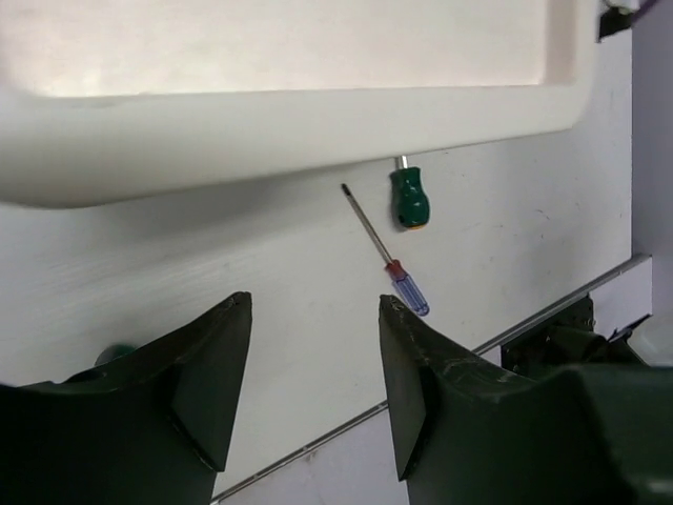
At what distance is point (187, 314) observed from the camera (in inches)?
13.35

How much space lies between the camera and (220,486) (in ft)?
1.239

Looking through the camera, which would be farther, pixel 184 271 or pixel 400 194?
pixel 400 194

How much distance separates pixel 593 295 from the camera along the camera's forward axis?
2.094ft

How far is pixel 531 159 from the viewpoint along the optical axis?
1.706ft

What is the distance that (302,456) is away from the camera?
414 mm

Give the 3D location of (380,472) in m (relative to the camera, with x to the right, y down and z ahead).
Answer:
(0.059, 0.248, 0.470)

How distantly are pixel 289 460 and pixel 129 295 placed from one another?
0.744ft

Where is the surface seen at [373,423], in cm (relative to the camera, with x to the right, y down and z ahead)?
(5.0, 18.4, 45.3)

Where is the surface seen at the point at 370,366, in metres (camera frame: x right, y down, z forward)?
(0.045, 0.118, 0.442)

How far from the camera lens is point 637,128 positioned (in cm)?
65.5

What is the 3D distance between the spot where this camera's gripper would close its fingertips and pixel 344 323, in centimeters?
27.3

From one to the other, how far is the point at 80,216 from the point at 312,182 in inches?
7.37

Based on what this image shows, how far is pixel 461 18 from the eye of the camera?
12.4cm

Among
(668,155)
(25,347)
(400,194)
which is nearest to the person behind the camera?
(25,347)

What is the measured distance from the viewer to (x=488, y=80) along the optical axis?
0.434ft

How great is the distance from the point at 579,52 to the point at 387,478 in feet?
1.515

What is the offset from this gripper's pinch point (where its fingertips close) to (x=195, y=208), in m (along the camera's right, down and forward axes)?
(-0.101, -0.055, 0.180)

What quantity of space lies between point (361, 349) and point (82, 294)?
26.2 cm

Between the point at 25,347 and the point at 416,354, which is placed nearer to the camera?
the point at 416,354

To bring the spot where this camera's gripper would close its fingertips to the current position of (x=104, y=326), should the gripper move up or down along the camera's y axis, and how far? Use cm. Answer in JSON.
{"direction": "down", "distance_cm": 3.6}

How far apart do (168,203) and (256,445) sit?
0.237m

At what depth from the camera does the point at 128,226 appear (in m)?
0.308

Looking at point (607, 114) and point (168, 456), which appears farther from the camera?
point (607, 114)

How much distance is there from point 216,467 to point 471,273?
0.442m

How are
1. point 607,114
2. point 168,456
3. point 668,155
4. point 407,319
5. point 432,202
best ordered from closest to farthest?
point 168,456, point 407,319, point 432,202, point 607,114, point 668,155

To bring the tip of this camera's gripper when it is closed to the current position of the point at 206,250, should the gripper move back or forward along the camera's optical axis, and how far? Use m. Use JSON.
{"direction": "forward", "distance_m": 0.189}
